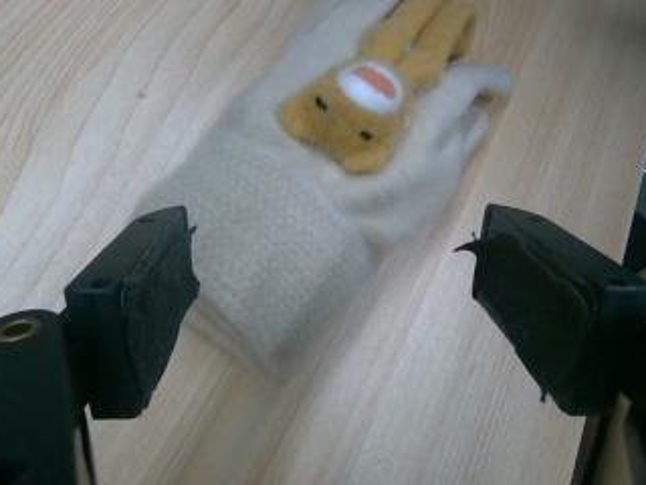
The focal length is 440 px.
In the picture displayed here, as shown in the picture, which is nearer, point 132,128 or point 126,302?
point 126,302

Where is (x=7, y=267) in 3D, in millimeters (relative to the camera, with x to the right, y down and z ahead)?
(-116, 9, 153)

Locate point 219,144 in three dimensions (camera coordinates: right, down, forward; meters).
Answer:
(-0.036, -0.033, 0.147)

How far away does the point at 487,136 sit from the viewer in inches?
8.83

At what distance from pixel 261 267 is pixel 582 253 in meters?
0.086

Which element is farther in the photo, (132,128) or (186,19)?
(186,19)

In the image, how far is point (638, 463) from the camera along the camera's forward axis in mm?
68

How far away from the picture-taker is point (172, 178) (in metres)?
0.142

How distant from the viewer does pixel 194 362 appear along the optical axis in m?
0.157

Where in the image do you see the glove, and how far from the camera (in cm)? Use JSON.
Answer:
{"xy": [321, 190], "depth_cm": 14.6}

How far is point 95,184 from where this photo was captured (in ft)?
0.562

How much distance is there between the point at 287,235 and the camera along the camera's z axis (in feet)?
0.459

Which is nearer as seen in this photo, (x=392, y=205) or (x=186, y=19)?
(x=392, y=205)

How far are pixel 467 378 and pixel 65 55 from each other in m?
0.222

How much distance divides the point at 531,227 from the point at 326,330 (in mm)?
97

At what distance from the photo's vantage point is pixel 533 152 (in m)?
0.228

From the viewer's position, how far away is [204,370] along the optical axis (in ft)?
0.516

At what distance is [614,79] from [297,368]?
0.817ft
